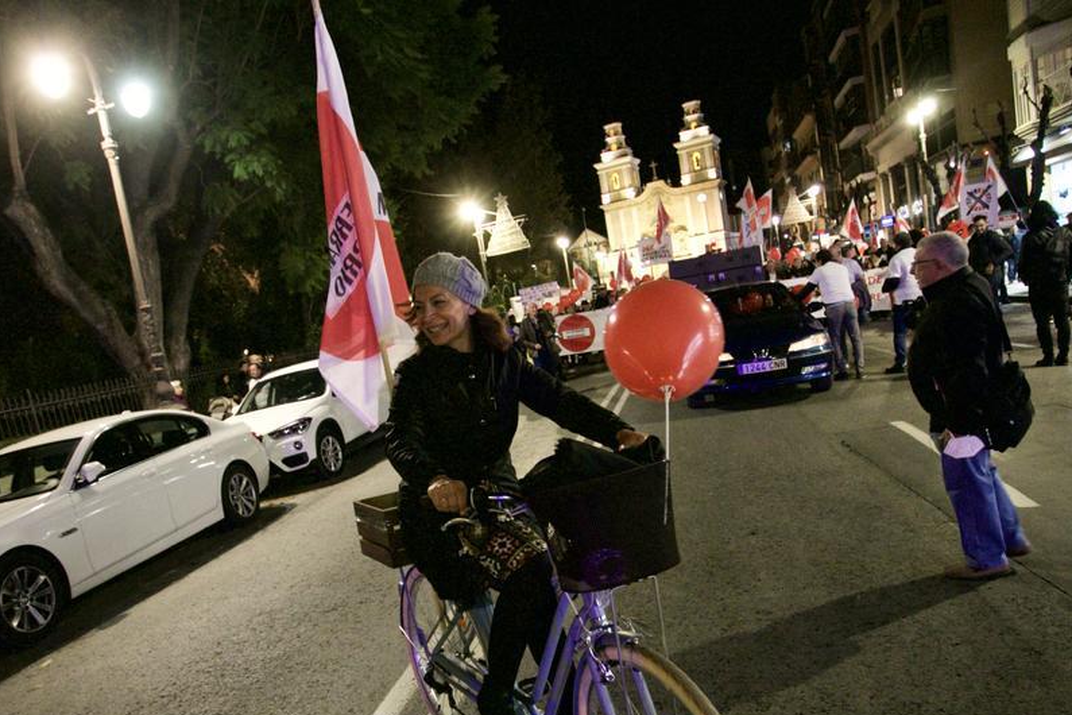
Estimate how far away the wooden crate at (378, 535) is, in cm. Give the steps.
Edges: (379, 494), (393, 569)
Actual span ≈ 31.3 cm
Span in the image = √((393 − 379)² + (569 − 494)²) = 76 px
Focal length ≈ 860 px
Distance from the camera = focal length × actual span ÷ span in the image = 860 × 31.3 ÷ 76 = 354.2 cm
